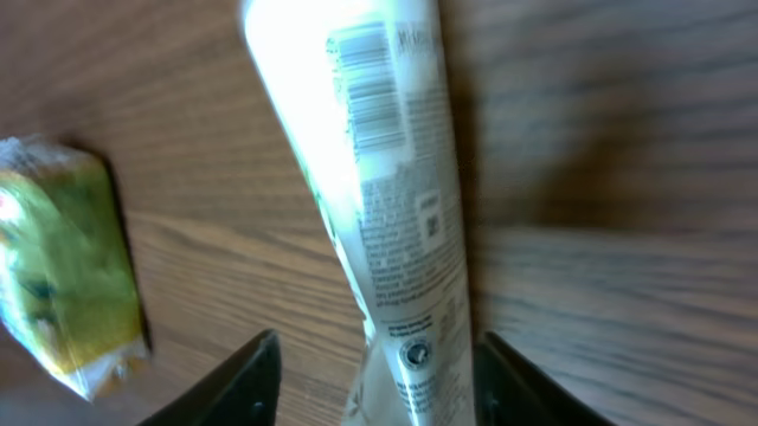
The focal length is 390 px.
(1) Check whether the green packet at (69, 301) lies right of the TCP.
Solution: no
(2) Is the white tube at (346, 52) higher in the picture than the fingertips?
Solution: yes
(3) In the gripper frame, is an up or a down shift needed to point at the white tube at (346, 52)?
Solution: up
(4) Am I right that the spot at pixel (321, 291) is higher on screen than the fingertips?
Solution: yes
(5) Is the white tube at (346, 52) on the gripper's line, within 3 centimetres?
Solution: no
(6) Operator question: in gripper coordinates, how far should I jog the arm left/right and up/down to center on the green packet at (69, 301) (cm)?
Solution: left: 15.8, then down: 5.2
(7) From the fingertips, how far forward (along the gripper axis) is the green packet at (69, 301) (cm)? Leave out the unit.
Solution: 8.6
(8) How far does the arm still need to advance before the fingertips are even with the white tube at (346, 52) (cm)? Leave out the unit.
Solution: 0.9
